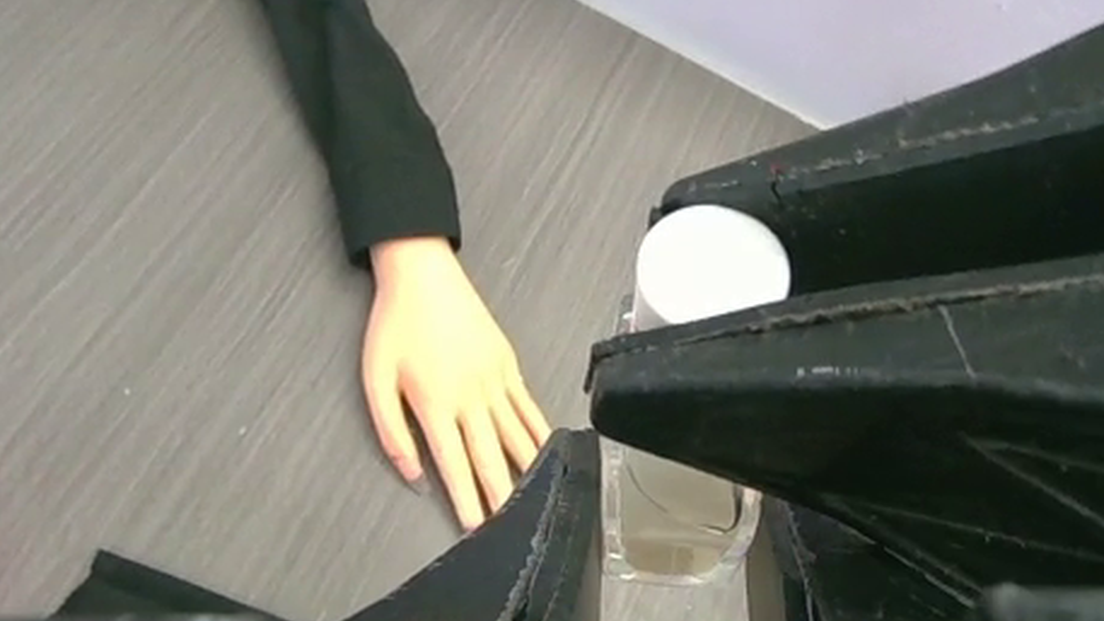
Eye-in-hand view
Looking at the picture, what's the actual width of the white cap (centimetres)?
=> 1.6
